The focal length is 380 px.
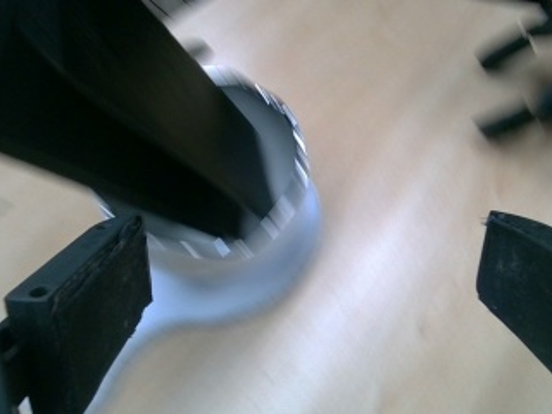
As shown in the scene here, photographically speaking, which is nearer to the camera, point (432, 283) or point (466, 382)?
point (466, 382)

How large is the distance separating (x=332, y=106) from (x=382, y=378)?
24.9 cm

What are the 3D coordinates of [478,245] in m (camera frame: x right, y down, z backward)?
(0.143, 0.027, -0.265)

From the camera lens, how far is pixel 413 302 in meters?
0.249

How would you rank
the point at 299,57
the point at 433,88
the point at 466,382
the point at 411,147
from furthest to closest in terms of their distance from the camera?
the point at 299,57
the point at 433,88
the point at 411,147
the point at 466,382

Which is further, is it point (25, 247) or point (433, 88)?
point (433, 88)

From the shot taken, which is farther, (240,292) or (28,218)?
(28,218)

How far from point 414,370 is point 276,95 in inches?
11.16

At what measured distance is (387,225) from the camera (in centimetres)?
28.5

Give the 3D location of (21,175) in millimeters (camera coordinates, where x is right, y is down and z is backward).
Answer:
(-261, -33, -379)

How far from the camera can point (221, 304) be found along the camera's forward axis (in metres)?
0.255

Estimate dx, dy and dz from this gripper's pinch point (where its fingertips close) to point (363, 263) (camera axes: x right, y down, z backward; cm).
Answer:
(5.4, 3.3, -15.7)

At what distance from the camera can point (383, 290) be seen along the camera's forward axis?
256 mm

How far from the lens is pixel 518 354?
0.222 meters

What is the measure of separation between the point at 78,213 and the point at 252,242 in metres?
0.208

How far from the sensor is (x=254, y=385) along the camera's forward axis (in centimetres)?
23.3

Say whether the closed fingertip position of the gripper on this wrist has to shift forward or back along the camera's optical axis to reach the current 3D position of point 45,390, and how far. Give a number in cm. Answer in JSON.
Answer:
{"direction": "back", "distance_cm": 5.1}

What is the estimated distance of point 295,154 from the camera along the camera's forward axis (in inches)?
9.48

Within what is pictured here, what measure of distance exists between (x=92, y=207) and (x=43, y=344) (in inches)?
12.16

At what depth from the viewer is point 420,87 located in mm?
367

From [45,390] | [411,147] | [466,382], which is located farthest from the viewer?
[411,147]

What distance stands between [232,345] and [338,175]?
16.2 cm

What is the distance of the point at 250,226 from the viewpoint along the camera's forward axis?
218mm

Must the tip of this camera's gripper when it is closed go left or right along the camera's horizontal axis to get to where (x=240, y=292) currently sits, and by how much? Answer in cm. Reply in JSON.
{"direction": "left", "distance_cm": 3.3}

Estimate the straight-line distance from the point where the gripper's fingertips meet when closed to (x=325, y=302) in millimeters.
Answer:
157

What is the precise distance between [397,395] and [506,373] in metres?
0.064

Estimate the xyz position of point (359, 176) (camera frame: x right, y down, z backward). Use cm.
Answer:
(7.0, -2.5, -31.5)
